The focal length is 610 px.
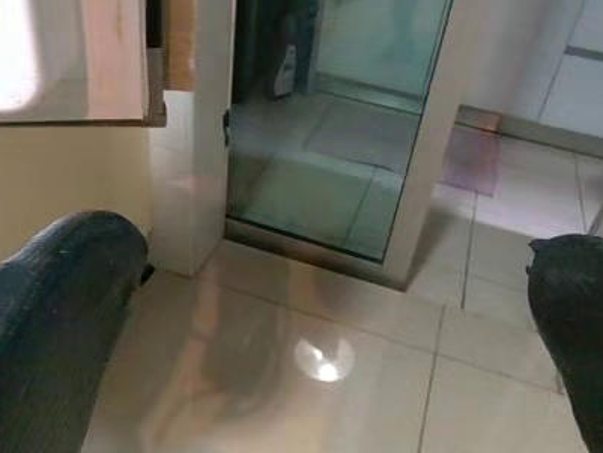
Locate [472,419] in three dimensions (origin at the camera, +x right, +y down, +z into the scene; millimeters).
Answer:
(259, 291, 946)

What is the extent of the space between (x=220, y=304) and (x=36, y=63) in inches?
32.54

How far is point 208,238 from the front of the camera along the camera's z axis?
3.647ft

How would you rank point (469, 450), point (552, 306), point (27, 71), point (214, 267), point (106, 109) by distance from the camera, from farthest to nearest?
point (214, 267), point (469, 450), point (106, 109), point (27, 71), point (552, 306)

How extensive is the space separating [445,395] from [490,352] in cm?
12.7

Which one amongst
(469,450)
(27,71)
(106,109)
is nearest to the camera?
(27,71)

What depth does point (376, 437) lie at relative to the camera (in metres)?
0.912

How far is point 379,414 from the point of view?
3.071ft

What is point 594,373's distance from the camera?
87 millimetres

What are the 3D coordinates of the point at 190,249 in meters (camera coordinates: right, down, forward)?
(-0.196, 0.039, 1.062)

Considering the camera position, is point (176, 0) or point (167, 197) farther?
point (167, 197)

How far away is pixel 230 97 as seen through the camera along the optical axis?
1.058 meters

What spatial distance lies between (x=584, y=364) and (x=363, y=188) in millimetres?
986

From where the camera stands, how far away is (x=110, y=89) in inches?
11.52

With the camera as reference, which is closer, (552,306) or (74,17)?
(552,306)

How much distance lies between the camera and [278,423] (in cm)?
90.7

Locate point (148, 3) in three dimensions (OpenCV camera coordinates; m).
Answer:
(-0.075, -0.109, 0.289)

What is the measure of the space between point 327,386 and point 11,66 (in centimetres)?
79.4

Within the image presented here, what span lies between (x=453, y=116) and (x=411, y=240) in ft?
0.776

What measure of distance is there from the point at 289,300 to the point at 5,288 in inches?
40.02

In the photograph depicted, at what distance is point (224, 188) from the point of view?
1.103 meters

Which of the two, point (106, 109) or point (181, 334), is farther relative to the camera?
point (181, 334)

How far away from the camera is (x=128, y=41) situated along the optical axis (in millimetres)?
287
